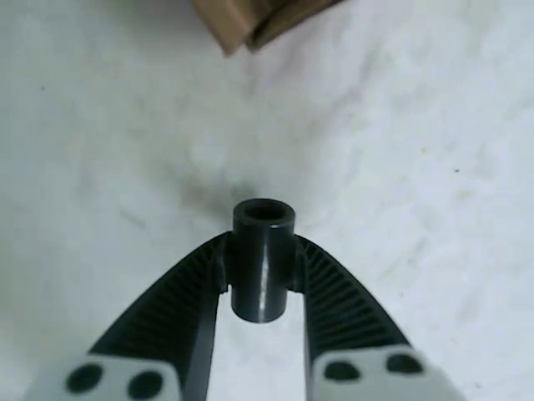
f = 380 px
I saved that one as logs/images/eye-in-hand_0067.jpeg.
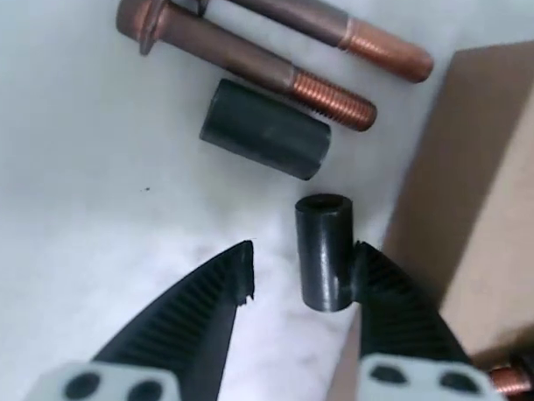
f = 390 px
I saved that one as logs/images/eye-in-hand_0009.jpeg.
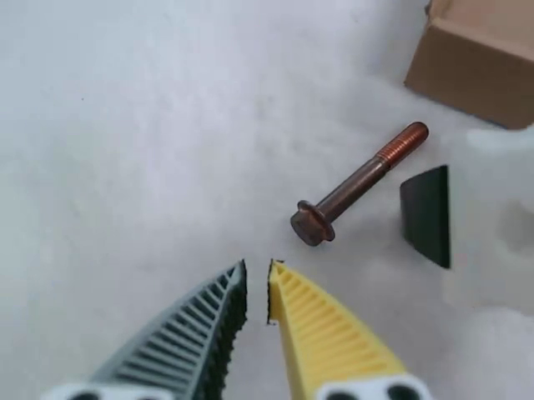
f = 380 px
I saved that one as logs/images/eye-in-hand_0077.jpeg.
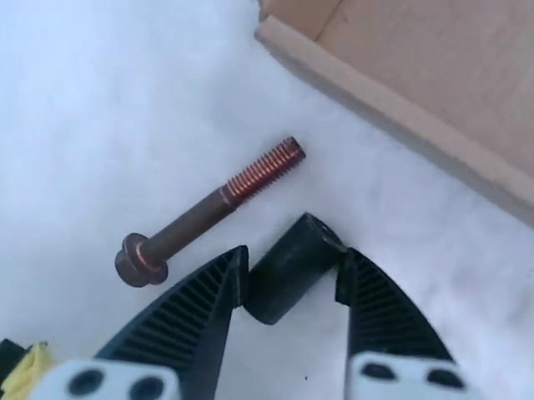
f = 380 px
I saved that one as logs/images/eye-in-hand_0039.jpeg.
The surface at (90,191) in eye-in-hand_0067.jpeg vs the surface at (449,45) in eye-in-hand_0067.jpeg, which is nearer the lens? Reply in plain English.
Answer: From the camera's viewpoint, the closer of the surface at (90,191) in eye-in-hand_0067.jpeg and the surface at (449,45) in eye-in-hand_0067.jpeg is the surface at (449,45) in eye-in-hand_0067.jpeg.
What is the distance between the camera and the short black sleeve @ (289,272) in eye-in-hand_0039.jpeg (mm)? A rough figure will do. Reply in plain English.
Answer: The camera is separated from the short black sleeve @ (289,272) in eye-in-hand_0039.jpeg by 125mm.
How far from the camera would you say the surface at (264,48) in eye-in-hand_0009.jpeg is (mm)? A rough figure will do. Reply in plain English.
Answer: The surface at (264,48) in eye-in-hand_0009.jpeg appears at a camera distance of 125mm.
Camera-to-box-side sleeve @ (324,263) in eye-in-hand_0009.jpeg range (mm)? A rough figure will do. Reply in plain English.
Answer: From where the picture was taken, the box-side sleeve @ (324,263) in eye-in-hand_0009.jpeg is about 138mm away.
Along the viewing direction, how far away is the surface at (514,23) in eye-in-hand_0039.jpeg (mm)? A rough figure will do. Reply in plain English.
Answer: From where the picture was taken, the surface at (514,23) in eye-in-hand_0039.jpeg is about 115mm away.
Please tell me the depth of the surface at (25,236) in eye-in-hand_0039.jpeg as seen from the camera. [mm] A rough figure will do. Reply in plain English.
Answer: From the lens, the surface at (25,236) in eye-in-hand_0039.jpeg is about 159mm away.
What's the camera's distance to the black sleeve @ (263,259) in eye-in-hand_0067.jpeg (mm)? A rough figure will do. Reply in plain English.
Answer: The camera's distance to the black sleeve @ (263,259) in eye-in-hand_0067.jpeg comes out to 115mm.
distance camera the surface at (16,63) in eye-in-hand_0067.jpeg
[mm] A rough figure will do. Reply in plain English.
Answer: The depth at the surface at (16,63) in eye-in-hand_0067.jpeg is 115mm.
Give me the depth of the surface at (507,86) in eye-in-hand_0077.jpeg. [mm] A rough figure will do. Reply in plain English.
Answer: The depth of the surface at (507,86) in eye-in-hand_0077.jpeg is 144mm.
